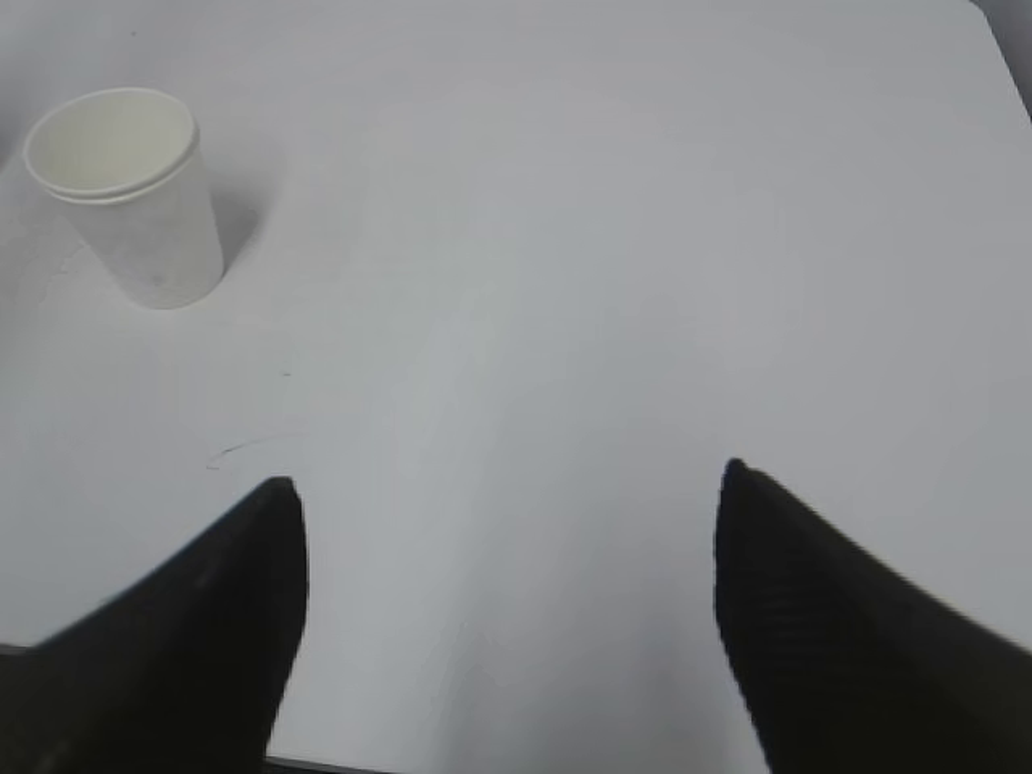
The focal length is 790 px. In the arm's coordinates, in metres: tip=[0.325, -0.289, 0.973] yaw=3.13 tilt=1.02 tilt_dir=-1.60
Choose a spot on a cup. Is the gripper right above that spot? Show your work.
Cup: at (133, 194)
Where the gripper would land: (485, 741)
Offset right in the image ≈ -0.156 m
Offset up in the image ≈ 0.210 m
Image right, in the arm's axes = (cos(yaw), sin(yaw)) = (cos(3.13), sin(3.13)) = (-1.000, 0.012)
Image up, in the arm's axes = (-sin(yaw), cos(yaw)) = (-0.012, -1.000)
Move = offset right × image right + offset up × image up = -0.156 × (-1.000, 0.012) + 0.210 × (-0.012, -1.000) = (0.153, -0.212) m
Goal = tip + move = (0.325, -0.289) + (0.153, -0.212) = (0.478, -0.501) m
Distance to move = √(0.153² + (-0.212)²) = 0.261 m
Lined up (within 0.02 m)? 0.261 ≥ 0.02, so no
